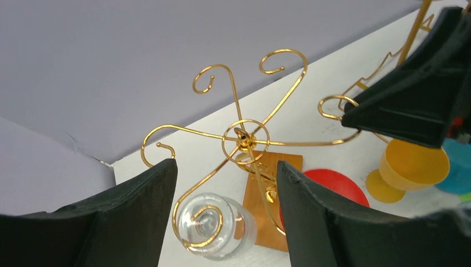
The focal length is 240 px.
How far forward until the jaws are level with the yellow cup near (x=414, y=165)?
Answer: Approx. 14.0cm
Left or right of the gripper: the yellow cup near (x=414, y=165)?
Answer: Right
